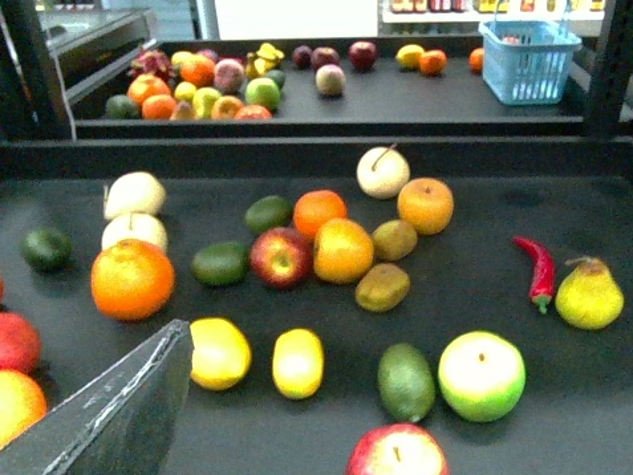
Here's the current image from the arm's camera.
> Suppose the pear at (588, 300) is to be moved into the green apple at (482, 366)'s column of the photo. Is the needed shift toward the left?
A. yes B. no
A. yes
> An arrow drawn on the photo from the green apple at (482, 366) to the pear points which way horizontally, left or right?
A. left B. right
B. right
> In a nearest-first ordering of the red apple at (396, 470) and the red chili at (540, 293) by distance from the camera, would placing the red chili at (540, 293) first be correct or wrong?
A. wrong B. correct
A. wrong
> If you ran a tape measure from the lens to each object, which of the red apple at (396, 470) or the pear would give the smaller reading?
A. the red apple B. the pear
A. the red apple
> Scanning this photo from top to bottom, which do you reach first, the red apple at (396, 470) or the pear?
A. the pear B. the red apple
A. the pear
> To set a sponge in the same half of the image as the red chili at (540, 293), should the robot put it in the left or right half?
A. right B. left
A. right
